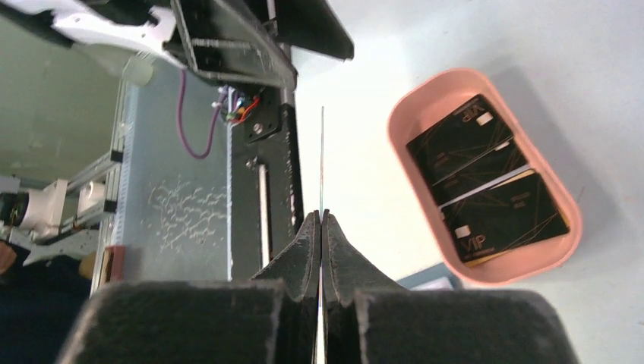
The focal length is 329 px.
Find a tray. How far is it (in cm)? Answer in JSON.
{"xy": [396, 145], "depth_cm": 32.5}
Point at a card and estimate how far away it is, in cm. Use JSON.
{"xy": [322, 156], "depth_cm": 42.1}
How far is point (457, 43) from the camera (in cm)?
34.7
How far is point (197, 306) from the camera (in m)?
0.032
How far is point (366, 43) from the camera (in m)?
0.421
